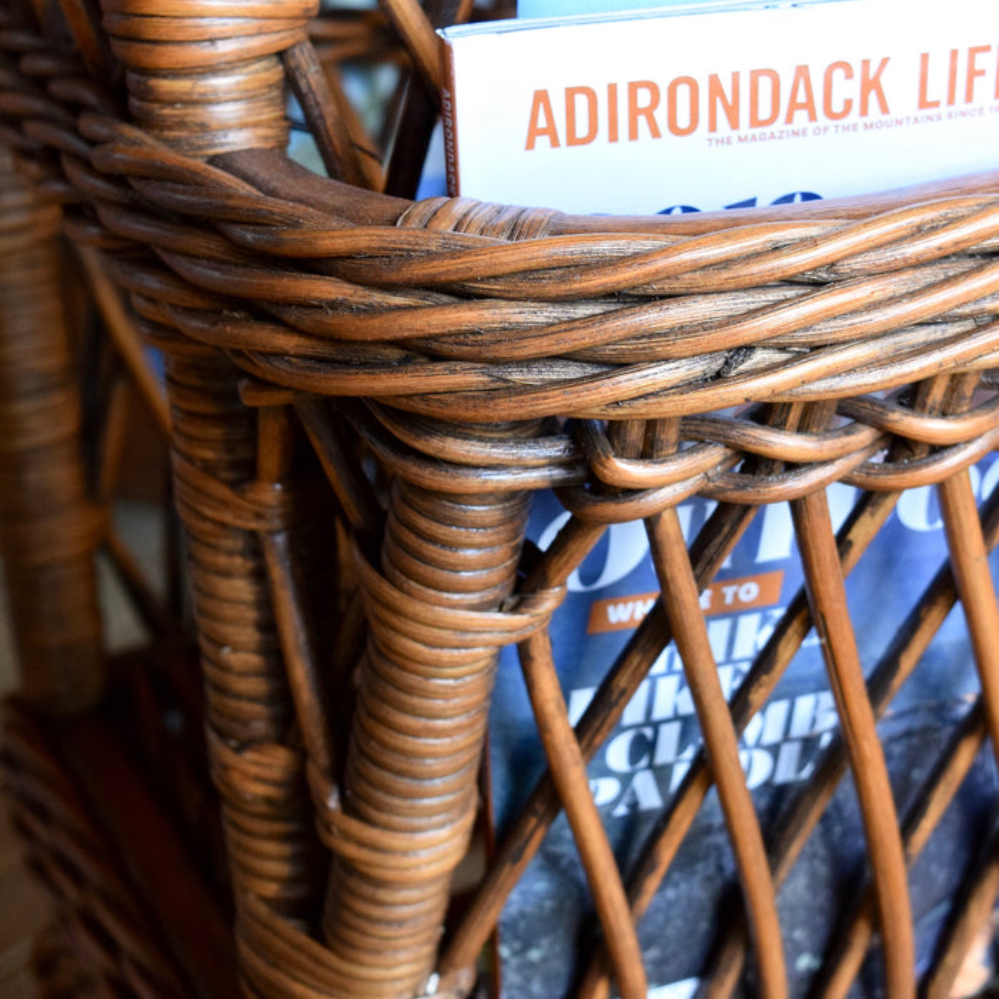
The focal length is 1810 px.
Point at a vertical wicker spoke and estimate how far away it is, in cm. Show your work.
Position in the image: (856, 738)
Opposite edges: (809, 498), (912, 991)
Apparent size = √((912 - 809)² + (991 - 498)²) = 504 px
Real size ≈ 14.1 cm
Distance from the camera = focal length × real size / apparent size = 1810 × 14.1 / 504 = 50.6 cm
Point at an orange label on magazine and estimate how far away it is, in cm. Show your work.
Position in the image: (710, 601)
Opposite edges: (590, 618), (782, 582)
Apparent size = √((782 - 590)² + (618 - 582)²) = 195 px
Real size ≈ 5.6 cm
Distance from the camera = focal length × real size / apparent size = 1810 × 5.6 / 195 = 52.0 cm
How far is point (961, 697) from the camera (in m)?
0.573
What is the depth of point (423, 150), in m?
0.505
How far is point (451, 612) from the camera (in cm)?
46.6
